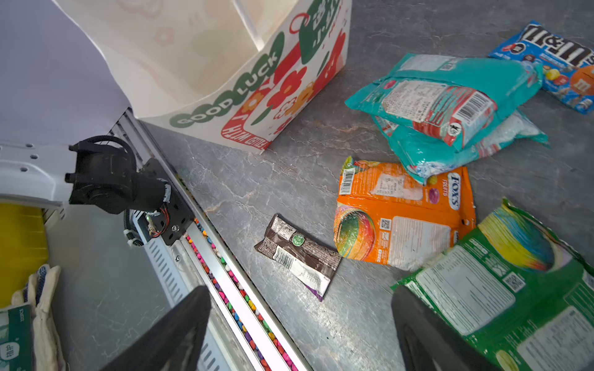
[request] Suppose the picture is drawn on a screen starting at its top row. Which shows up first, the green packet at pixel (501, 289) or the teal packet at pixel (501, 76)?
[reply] the teal packet
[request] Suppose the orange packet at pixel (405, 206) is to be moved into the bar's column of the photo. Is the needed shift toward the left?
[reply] yes
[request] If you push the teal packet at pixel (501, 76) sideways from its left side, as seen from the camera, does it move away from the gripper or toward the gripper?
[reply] away from the gripper
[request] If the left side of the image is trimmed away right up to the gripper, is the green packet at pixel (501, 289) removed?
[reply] no
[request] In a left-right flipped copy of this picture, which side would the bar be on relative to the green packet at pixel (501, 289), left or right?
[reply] right
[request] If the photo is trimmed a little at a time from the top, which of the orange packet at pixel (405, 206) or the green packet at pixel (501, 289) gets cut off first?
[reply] the orange packet
